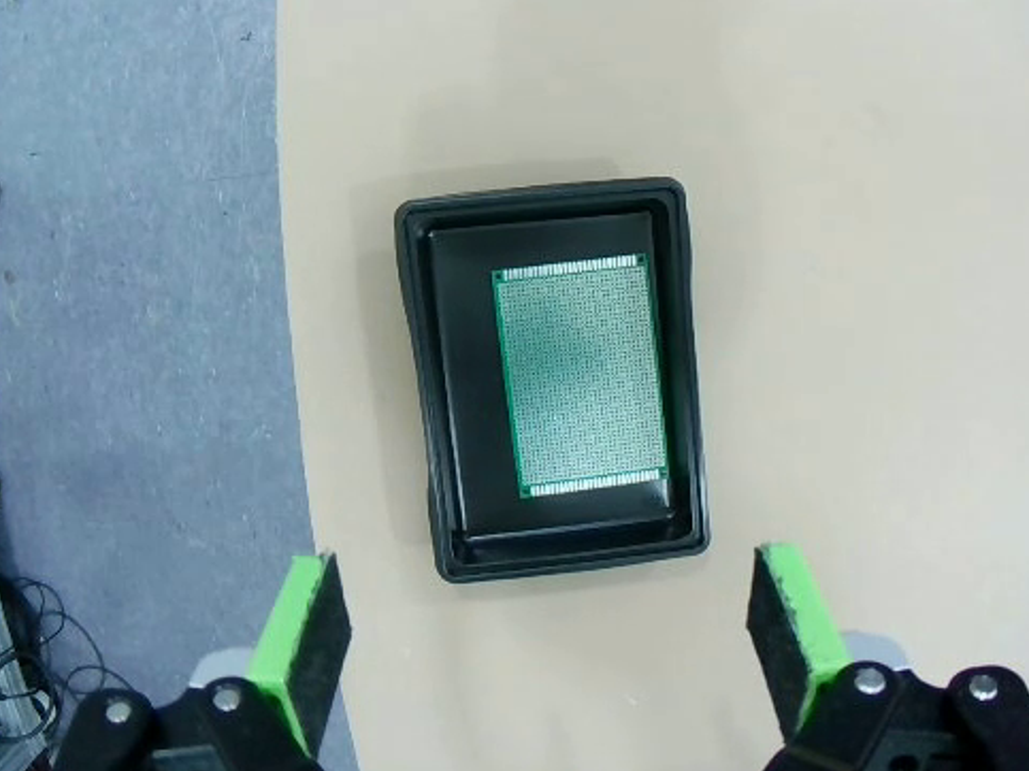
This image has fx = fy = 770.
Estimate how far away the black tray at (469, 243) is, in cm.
38.2
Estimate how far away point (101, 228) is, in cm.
121.1
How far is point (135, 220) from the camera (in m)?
1.215
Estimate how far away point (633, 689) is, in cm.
41.4
